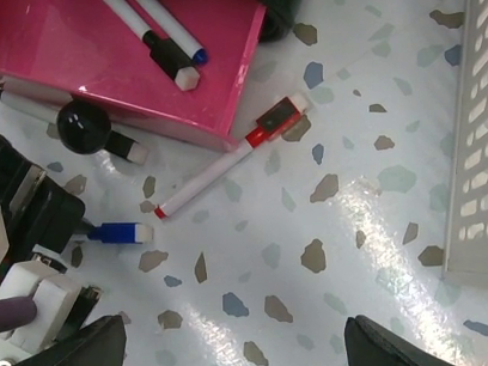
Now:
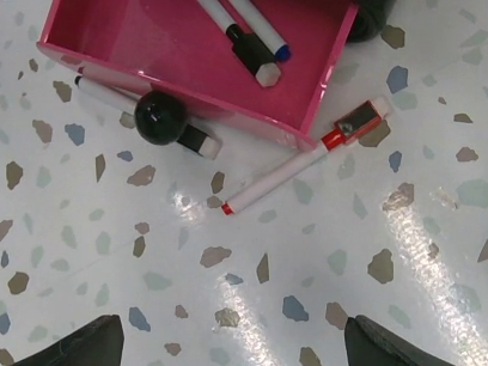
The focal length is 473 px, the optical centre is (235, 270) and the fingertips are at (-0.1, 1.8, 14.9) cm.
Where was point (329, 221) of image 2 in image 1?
[260, 216]
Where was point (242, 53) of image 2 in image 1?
[160, 58]
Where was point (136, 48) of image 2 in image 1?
[56, 59]
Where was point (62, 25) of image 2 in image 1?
out of view
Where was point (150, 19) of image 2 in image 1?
[67, 30]
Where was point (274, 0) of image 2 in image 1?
[187, 6]
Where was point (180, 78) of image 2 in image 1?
[101, 87]
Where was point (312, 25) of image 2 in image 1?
[226, 28]
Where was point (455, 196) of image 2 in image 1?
[376, 183]
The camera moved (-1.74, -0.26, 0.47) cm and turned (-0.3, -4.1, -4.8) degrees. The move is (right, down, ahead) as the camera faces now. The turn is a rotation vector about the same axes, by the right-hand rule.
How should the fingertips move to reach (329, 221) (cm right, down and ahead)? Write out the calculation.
Same point in image 1: (260, 216)
Lens distortion: small
With the camera's turn undone = (260, 216) rotated by (0.3, 4.1, 4.8) degrees = (299, 217)
Shift in x = 299 - 329 = -30 px
Pixels from centre = 299 - 235 = 64 px
Depth = (focal length * move right - pixels from centre * move ahead) / shift = (473 * (-1.74) - 64 * 0.47) / (-30) = (-823.02 - 30.08) / (-30) = -853.1 / (-30) = 28.4 cm
Right of the camera = (x - centre x) * depth / focal length = (329 - 235) * 28.4 / 473 = 5.6 cm
Down from the camera = (y - centre y) * depth / focal length = (221 - 270) * 28.4 / 473 = -2.9 cm
From the fingertips = (right, down, depth) - fingertips = (5.6, -2.9, 28.4) - (-0.1, 1.8, 14.9) = (5.7, -4.7, 13.5) cm
Between the fingers? no
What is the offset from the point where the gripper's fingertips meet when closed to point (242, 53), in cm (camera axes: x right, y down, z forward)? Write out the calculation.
Same point in image 1: (160, 58)
Lens distortion: small
With the camera's turn undone = (160, 58) rotated by (0.3, 4.1, 4.8) degrees = (212, 53)
Shift in x = 212 - 242 = -30 px
Pixels from centre = 212 - 235 = -23 px
Depth = (focal length * move right - pixels from centre * move ahead) / shift = (473 * (-1.74) - (-23) * 0.47) / (-30) = (-823.02 - (-10.81)) / (-30) = -812.21 / (-30) = 27.1 cm
Right of the camera ~ 0.4 cm
Down from the camera ~ -12.6 cm
From the fingertips = (right, down, depth) - fingertips = (0.4, -12.6, 27.1) - (-0.1, 1.8, 14.9) = (0.5, -14.4, 12.2) cm
Between the fingers? no
